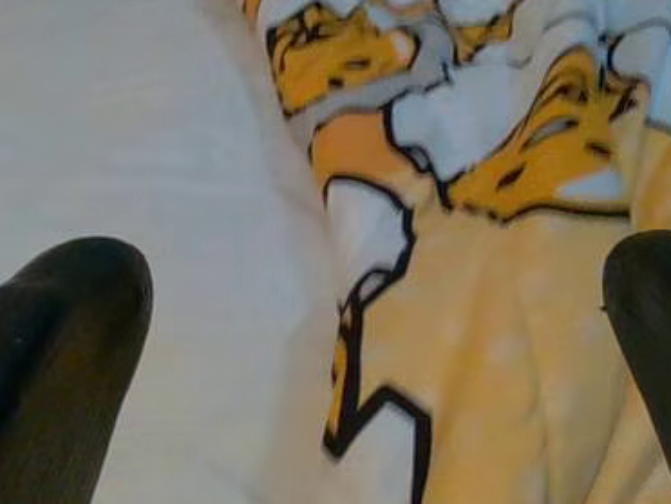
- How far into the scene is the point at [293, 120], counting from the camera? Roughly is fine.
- around 45 cm
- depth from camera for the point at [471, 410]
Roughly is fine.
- around 24 cm
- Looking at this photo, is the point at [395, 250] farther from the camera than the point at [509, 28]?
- no
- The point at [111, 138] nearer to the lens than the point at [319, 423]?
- no
